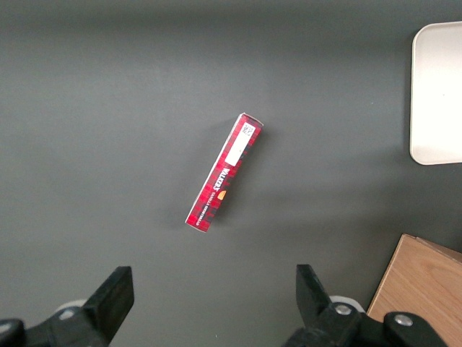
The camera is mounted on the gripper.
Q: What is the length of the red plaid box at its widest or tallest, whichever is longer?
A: approx. 21.5 cm
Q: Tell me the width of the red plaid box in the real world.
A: approx. 4.1 cm
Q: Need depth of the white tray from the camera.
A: approx. 54.8 cm
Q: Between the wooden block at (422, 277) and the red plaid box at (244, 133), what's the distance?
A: approx. 41.3 cm
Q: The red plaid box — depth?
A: approx. 45.8 cm
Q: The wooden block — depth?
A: approx. 50.2 cm
